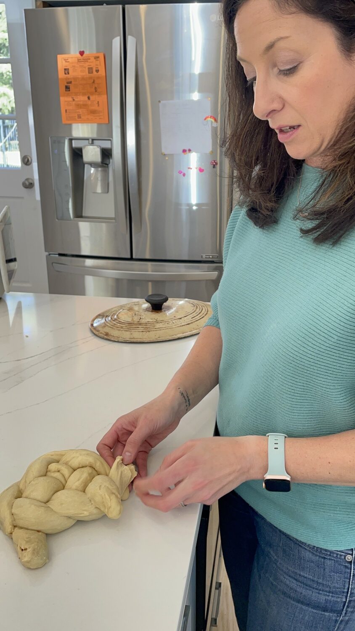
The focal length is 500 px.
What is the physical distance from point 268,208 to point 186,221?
152cm

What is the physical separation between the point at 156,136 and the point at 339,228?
67.1 inches

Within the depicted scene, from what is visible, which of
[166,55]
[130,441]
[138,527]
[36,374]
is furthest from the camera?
[166,55]

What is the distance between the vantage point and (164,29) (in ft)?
6.62

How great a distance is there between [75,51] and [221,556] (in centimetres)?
202

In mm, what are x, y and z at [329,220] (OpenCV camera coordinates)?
(191, -119, 622)

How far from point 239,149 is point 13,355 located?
0.65 meters

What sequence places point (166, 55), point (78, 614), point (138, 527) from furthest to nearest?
point (166, 55) → point (138, 527) → point (78, 614)

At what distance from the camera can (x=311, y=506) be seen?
27.5 inches

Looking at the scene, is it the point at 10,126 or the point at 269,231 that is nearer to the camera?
the point at 269,231

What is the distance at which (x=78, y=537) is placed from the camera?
58 cm

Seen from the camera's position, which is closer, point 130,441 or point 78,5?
point 130,441

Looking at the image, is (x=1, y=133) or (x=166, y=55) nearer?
(x=166, y=55)

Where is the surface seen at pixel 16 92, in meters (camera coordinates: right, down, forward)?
(-0.85, -1.17, 2.61)

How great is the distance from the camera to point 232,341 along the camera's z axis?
2.57 feet

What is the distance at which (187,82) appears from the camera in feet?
6.81

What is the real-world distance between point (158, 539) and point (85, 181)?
2.04 m

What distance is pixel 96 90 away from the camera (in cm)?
214

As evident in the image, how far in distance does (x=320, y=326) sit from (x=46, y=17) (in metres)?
2.09

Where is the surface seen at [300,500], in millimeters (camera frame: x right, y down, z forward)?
(174, 262, 705)

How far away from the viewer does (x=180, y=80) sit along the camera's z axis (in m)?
2.08

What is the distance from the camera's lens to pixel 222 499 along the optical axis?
0.91 metres

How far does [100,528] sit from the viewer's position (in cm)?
60
